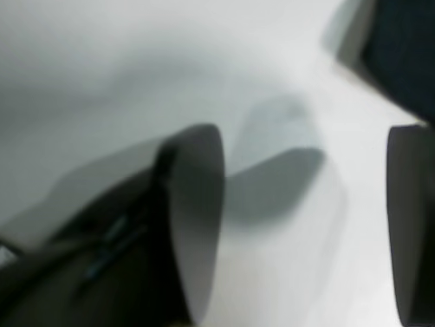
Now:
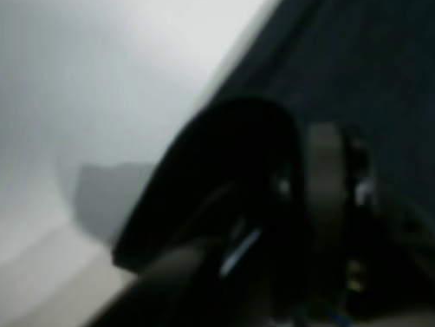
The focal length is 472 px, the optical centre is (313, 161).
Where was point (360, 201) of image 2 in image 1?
on the gripper
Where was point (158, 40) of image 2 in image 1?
out of view
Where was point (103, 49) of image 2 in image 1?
out of view
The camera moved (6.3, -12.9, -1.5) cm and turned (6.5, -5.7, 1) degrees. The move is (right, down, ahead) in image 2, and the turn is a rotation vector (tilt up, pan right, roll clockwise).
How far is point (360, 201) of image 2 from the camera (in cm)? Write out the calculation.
Same point in image 1: it moves with the camera, so can't triangulate
Depth by eye ≈ 9.3 cm
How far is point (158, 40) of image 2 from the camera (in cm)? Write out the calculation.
Same point in image 1: out of view, so can't triangulate
Depth by eye ≈ 17.7 cm
